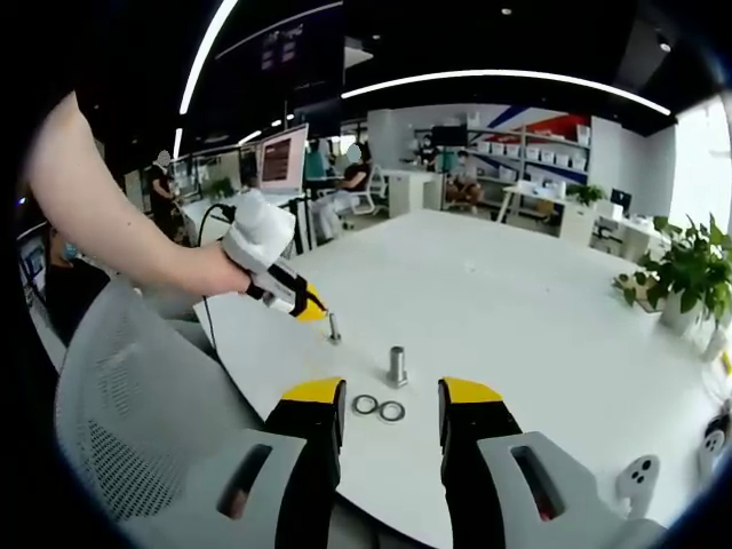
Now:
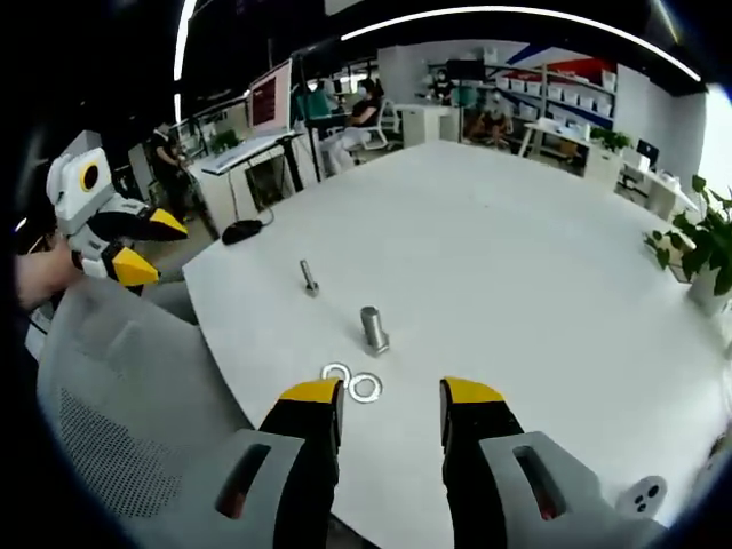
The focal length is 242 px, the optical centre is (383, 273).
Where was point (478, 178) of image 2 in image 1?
[464, 247]
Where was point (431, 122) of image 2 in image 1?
[416, 189]
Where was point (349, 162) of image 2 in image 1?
[338, 226]
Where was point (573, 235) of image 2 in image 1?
[547, 289]
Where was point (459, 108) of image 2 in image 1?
[442, 174]
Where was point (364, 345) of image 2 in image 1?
[386, 381]
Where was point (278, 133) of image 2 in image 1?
[290, 193]
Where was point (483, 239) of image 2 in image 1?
[472, 299]
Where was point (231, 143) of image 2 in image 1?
[227, 192]
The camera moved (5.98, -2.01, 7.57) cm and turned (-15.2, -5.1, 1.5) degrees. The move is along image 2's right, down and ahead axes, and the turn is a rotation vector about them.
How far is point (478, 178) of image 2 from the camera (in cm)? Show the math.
Same point in image 1: (464, 247)
Lens distortion: too large to triangulate
Depth ≈ 63.1 cm
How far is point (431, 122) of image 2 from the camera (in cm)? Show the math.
Same point in image 1: (416, 189)
Lens distortion: too large to triangulate
Depth ≈ 301.6 cm
